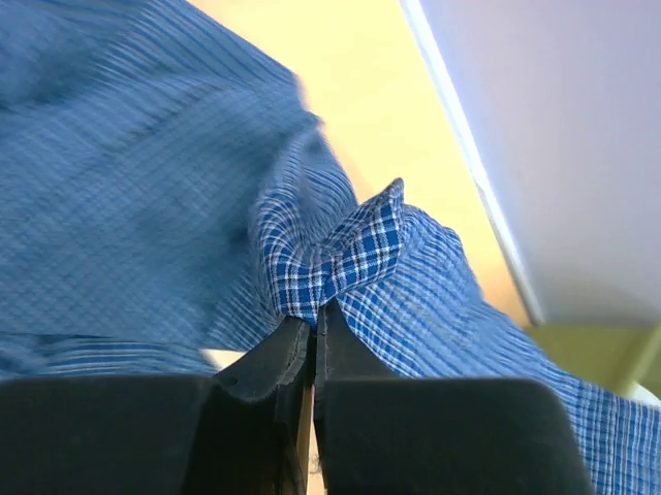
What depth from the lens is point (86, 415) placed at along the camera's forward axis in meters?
0.03

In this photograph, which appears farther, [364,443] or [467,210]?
[467,210]

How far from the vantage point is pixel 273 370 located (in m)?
0.08

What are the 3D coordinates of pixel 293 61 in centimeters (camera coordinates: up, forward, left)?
(18.0, 38.5, 3.7)

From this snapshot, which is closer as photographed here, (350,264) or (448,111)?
(350,264)

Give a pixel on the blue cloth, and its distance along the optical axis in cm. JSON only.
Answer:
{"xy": [341, 259], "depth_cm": 13.3}

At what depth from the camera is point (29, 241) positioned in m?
0.27

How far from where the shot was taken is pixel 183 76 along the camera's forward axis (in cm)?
30.9

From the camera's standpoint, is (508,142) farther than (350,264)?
Yes

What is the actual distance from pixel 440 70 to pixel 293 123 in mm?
235

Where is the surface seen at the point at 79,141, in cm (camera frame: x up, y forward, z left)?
(7.4, 27.6, 17.3)

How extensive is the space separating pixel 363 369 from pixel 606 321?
1.852 ft

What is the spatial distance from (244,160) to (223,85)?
0.203 ft

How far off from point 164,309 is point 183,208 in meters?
0.08

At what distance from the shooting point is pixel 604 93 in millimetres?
380

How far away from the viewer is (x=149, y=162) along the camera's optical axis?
11.76 inches

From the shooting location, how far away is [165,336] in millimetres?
302

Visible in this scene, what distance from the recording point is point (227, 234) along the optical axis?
0.32m
